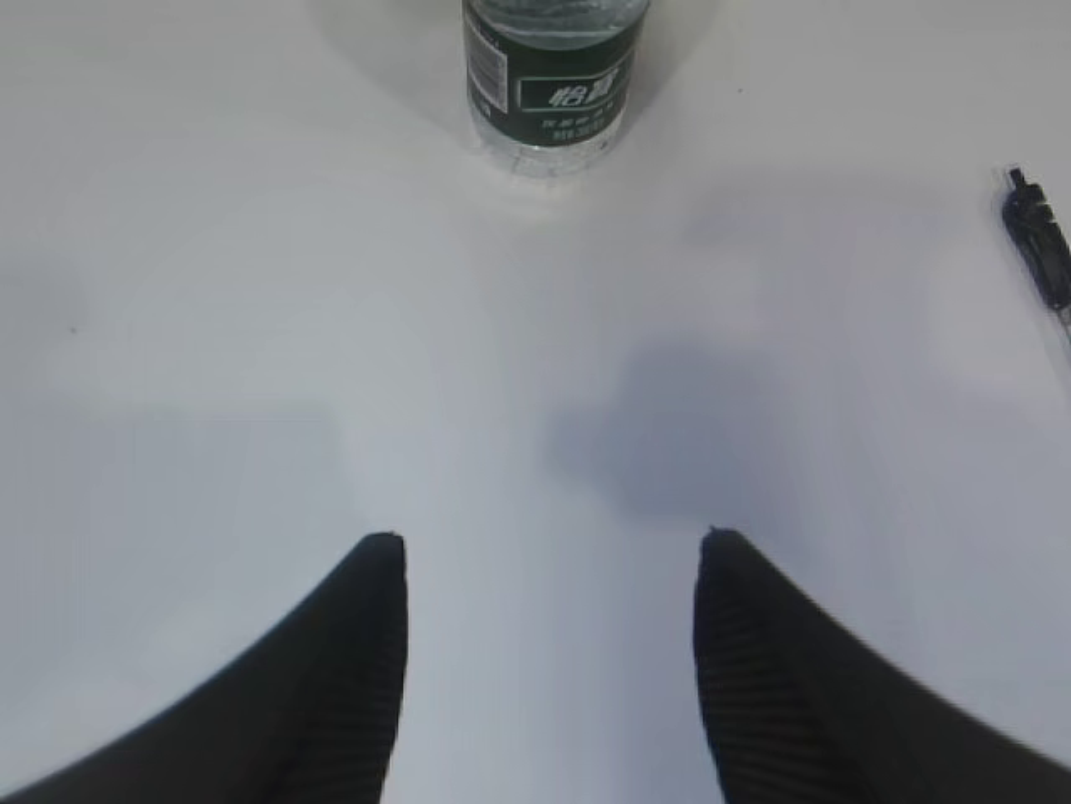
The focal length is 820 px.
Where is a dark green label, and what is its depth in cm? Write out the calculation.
Position in the image: (553, 99)
Edges: (469, 69), (628, 85)
Span in the image = √((628 − 469)² + (85 − 69)²) = 160 px
True span ≈ 5.5 cm
Depth = focal length × true span / span in the image = 820 × 5.5 / 160 = 28.2 cm
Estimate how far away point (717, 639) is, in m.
0.107
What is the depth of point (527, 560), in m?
0.285
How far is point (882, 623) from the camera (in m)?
0.284
